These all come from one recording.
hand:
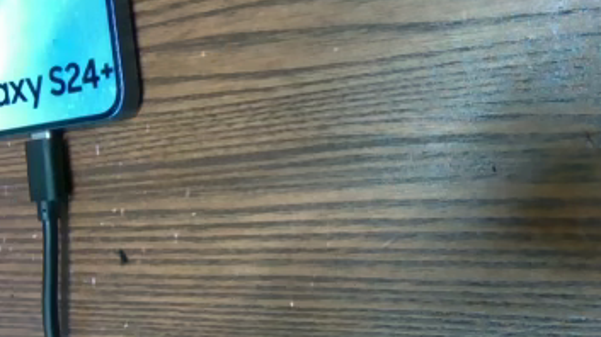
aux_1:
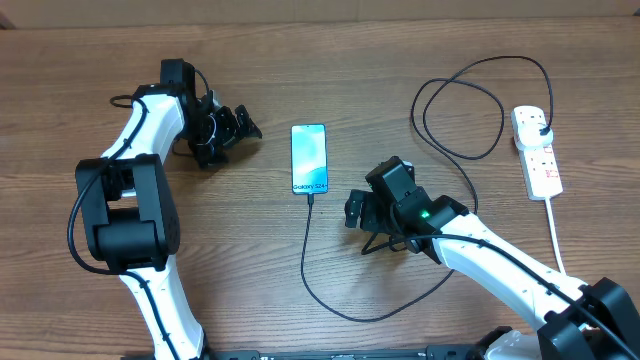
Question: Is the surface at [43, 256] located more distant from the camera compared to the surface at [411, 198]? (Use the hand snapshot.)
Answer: Yep.

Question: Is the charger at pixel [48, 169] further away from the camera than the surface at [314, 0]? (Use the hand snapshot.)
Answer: Yep.

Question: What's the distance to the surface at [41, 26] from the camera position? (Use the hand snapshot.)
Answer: 17.9 cm.

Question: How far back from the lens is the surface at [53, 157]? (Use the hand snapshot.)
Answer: 18.4 cm.

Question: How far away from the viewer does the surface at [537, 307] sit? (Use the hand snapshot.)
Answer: 13.4 cm.

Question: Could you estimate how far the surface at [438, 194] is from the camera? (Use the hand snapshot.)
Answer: 14.2 cm.

